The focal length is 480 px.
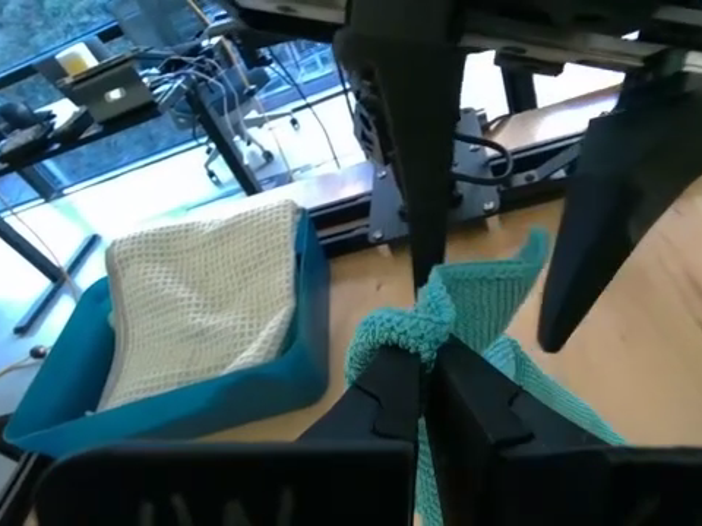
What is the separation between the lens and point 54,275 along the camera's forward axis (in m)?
2.627

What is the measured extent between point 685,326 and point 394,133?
11.01 inches

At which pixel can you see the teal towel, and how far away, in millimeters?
(414, 329), 93 millimeters

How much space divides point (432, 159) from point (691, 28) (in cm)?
6.7

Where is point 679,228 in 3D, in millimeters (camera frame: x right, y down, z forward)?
(255, -27, 348)

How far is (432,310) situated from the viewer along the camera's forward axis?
102mm

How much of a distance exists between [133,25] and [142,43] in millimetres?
90

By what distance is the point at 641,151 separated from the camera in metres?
0.108

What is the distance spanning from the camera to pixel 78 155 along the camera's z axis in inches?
128.52

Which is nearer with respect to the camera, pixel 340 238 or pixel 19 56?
pixel 340 238

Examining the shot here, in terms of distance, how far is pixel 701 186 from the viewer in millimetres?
369

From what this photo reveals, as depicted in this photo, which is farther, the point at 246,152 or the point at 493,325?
the point at 246,152

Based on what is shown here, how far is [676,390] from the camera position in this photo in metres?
0.266

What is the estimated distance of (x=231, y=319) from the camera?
39.7 cm

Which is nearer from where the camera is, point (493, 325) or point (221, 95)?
point (493, 325)

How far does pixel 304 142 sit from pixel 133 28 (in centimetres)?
105.4

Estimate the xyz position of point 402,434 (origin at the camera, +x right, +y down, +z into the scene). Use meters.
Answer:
(0.007, 0.022, 0.060)

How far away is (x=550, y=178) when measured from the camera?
0.417m
